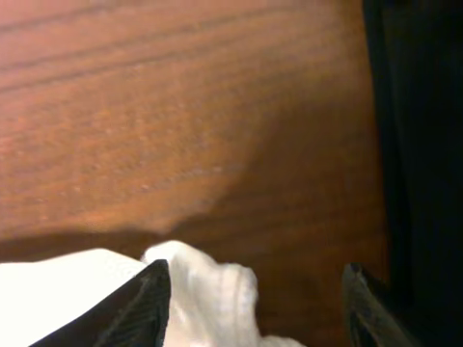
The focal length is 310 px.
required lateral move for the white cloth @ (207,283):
Left
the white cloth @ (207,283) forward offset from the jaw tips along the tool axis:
0.6 centimetres
